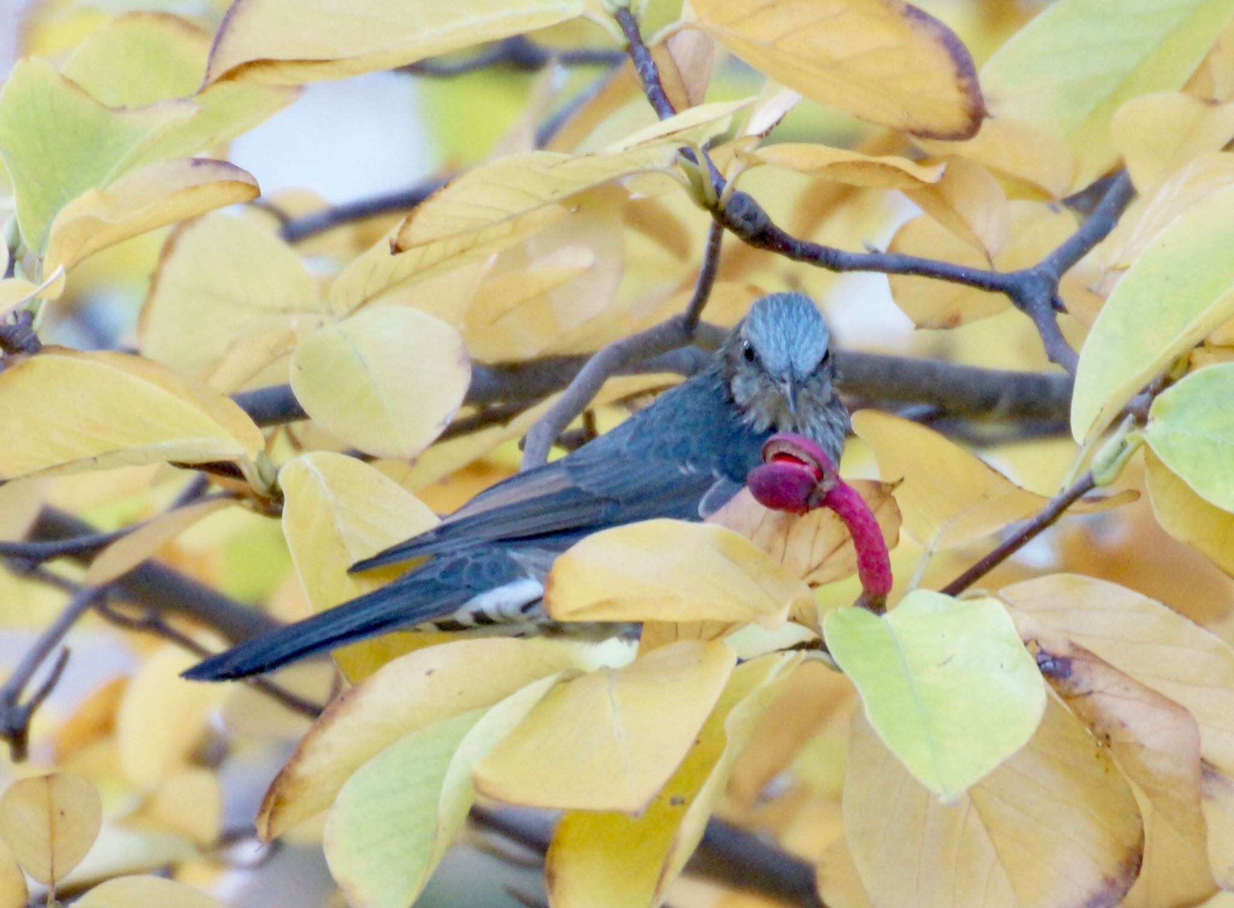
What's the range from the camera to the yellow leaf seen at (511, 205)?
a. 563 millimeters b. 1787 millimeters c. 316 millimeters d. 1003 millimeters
a.
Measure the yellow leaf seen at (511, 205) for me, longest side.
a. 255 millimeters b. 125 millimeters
b.
